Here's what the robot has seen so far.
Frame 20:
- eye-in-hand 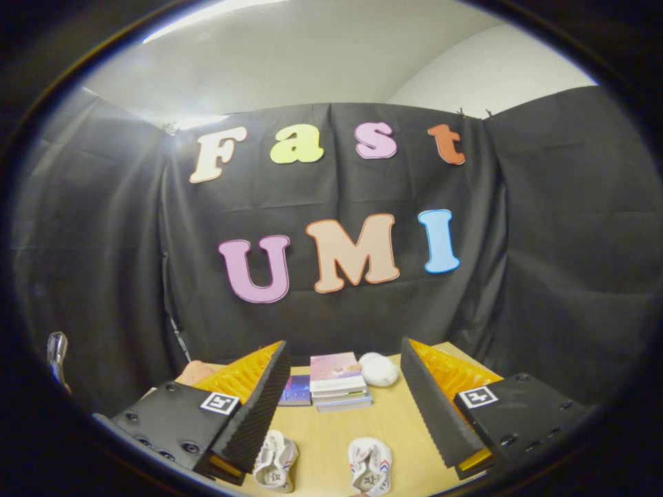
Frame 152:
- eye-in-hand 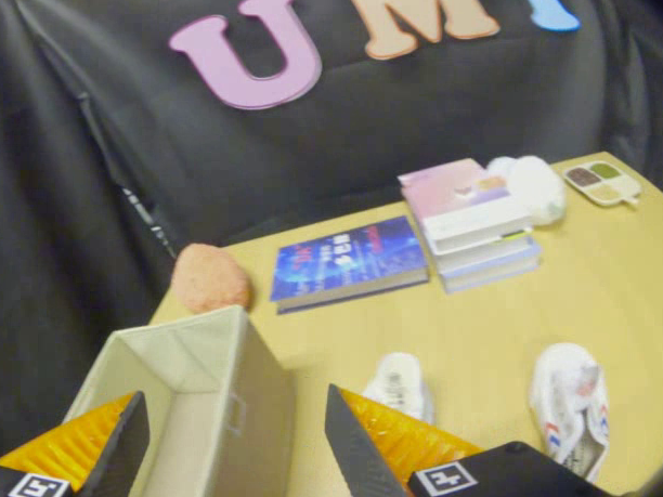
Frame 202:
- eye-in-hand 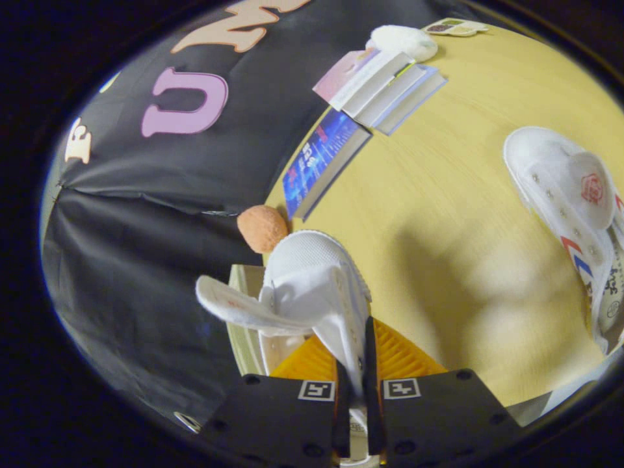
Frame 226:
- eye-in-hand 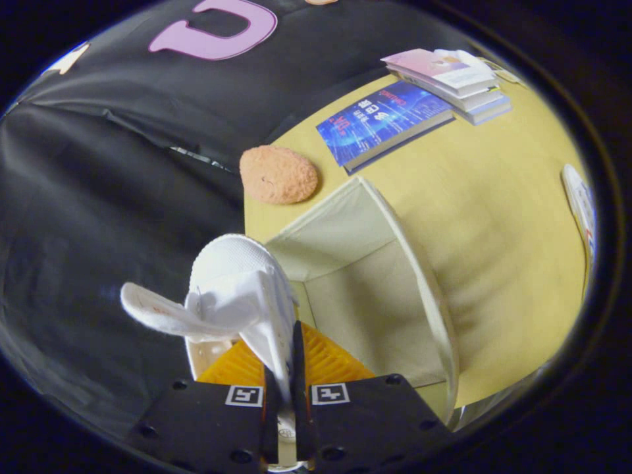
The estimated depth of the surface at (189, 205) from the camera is 600 mm.
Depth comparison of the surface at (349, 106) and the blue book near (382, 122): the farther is the surface at (349, 106).
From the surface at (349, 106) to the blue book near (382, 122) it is 123 mm.
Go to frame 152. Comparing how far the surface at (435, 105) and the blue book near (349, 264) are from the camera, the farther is the surface at (435, 105).
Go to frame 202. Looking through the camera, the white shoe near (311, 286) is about 123 mm away.
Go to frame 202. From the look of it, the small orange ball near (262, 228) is 530 mm from the camera.
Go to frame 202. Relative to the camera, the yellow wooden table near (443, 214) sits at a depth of 214 mm.
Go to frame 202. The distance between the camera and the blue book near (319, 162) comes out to 413 mm.
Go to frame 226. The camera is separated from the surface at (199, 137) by 602 mm.
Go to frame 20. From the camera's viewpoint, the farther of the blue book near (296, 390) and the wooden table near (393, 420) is the blue book.
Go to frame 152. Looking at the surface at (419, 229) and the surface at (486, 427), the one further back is the surface at (419, 229).
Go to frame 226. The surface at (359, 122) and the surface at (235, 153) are 526 mm apart.
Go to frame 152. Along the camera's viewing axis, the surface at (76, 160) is 696 mm out.
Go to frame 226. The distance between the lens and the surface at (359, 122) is 378 mm.
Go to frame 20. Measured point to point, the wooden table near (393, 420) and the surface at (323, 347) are 544 mm apart.
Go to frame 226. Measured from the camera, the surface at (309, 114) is 650 mm away.
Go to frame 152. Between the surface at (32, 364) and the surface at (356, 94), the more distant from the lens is the surface at (356, 94).
